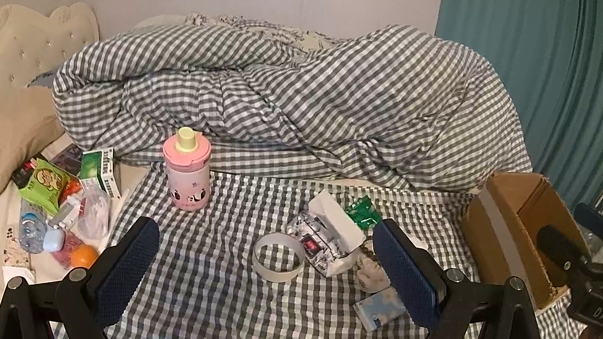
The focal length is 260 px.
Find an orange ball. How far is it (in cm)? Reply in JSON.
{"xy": [84, 255], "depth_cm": 31.7}
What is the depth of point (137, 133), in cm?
51.9
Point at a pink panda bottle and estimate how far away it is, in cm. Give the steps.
Location: (187, 150)
Endpoints: (166, 168), (209, 168)
Span in the image = 209 - 166 = 43 px
Real span ≈ 7.4 cm
Distance = focal length * real span / span in the image = 260 * 7.4 / 43 = 44.7 cm
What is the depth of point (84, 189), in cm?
41.9
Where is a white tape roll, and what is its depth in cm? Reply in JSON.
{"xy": [276, 238], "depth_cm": 41.3}
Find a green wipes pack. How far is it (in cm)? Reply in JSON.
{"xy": [44, 188], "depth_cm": 39.2}
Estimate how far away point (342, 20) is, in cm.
112.3
